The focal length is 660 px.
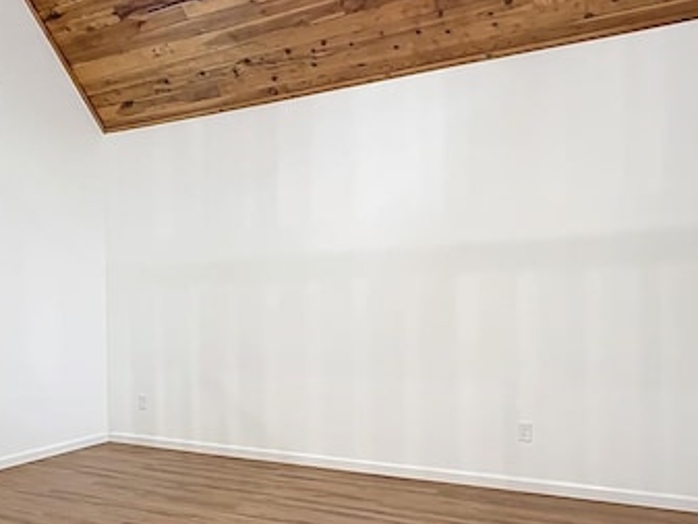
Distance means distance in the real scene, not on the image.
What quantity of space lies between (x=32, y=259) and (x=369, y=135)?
2891mm

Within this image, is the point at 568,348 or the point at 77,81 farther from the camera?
the point at 77,81

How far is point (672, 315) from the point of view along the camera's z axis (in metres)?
4.21

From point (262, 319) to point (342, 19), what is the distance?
7.59ft

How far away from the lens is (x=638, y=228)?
4.31 m

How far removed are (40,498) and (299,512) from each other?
1710 millimetres

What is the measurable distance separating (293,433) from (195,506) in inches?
50.8

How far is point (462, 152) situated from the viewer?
472 cm

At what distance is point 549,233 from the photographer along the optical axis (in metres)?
4.50

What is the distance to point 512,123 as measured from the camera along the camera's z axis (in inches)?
181

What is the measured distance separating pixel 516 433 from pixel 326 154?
241 cm

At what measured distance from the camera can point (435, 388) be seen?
15.5 feet

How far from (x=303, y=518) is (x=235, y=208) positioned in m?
2.63

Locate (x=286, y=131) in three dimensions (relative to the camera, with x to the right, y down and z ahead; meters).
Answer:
(-0.51, -1.03, 5.27)

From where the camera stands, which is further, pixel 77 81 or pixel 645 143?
pixel 77 81

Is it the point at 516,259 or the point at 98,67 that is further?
the point at 98,67

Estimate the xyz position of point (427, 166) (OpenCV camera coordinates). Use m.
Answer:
(0.52, -0.66, 4.81)

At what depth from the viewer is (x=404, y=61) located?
4.78m

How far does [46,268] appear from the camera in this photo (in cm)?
530

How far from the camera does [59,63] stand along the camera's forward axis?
5476mm

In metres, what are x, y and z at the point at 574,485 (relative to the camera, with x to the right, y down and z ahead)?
(1.39, 1.42, 4.38)
